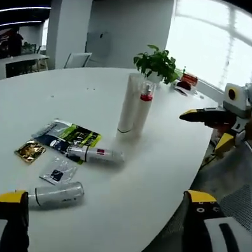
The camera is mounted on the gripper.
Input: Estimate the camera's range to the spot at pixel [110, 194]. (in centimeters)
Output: Roughly 23.5 cm
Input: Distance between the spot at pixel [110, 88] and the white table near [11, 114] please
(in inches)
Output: Roughly 21.7 in
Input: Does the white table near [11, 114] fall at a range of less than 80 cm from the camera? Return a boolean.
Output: True
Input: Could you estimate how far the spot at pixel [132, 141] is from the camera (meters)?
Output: Roughly 0.395 m
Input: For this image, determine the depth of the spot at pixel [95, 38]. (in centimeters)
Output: Roughly 304.9 cm
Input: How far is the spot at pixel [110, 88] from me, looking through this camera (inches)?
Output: Roughly 30.0 in
